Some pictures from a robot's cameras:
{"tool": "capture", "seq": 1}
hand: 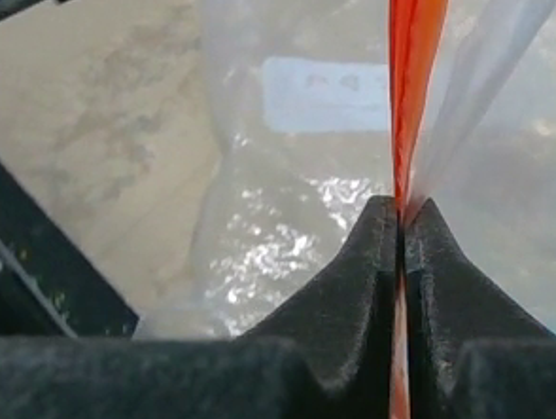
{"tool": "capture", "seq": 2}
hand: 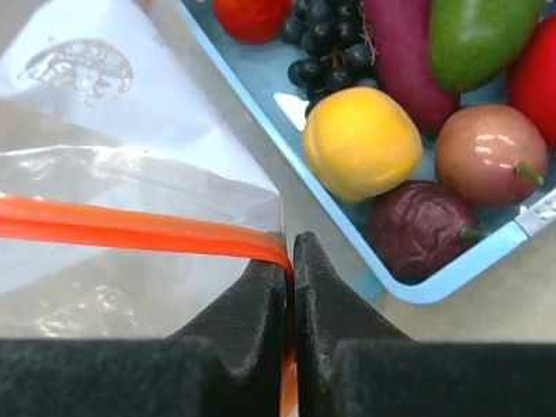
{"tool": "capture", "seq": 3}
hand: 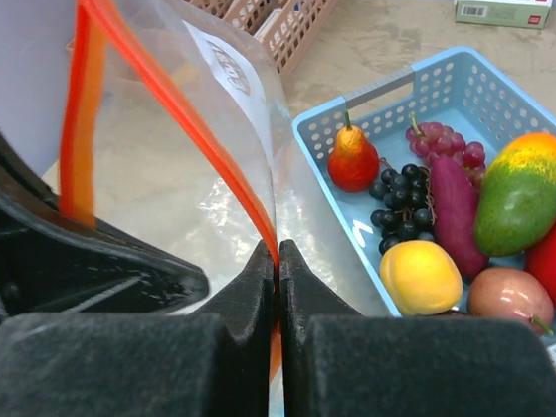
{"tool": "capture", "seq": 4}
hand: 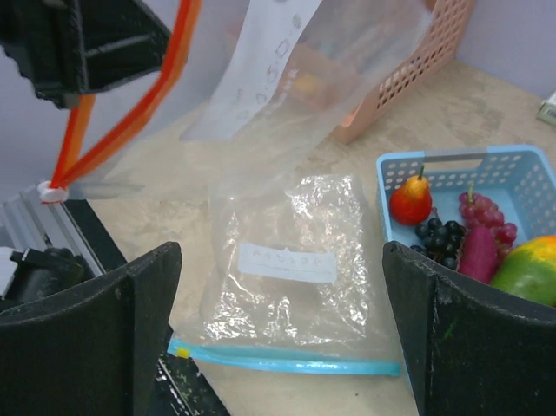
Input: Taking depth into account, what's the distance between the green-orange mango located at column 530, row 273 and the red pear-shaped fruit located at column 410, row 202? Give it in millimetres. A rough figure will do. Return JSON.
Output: {"estimate_mm": 153}
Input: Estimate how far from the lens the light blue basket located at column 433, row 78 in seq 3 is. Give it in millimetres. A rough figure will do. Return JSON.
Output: {"estimate_mm": 422}
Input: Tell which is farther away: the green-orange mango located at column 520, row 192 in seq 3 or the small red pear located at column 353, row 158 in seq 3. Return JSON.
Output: {"estimate": "small red pear"}
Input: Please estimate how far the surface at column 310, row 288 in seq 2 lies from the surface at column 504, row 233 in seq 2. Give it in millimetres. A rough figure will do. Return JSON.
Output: {"estimate_mm": 173}
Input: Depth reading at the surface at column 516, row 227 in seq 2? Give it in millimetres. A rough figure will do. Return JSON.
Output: {"estimate_mm": 245}
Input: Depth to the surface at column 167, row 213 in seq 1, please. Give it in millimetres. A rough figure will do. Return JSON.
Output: {"estimate_mm": 434}
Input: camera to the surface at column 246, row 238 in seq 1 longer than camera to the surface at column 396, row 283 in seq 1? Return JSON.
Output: {"estimate": true}
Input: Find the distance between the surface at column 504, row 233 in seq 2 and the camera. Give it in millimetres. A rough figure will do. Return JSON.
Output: {"estimate_mm": 245}
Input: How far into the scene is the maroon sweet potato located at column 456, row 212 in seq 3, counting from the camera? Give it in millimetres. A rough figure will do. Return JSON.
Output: {"estimate_mm": 347}
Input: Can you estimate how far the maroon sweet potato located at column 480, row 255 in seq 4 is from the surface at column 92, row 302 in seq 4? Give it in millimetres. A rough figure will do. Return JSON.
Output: {"estimate_mm": 418}
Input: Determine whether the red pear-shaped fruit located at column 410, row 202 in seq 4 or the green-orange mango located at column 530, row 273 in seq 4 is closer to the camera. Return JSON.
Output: {"estimate": "green-orange mango"}
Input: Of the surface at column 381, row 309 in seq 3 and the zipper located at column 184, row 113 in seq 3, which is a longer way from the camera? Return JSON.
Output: {"estimate": "surface at column 381, row 309 in seq 3"}
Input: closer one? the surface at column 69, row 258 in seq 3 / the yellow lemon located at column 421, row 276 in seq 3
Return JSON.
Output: {"estimate": "surface at column 69, row 258 in seq 3"}
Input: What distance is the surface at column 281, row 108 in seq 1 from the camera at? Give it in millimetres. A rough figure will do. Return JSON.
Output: {"estimate_mm": 293}
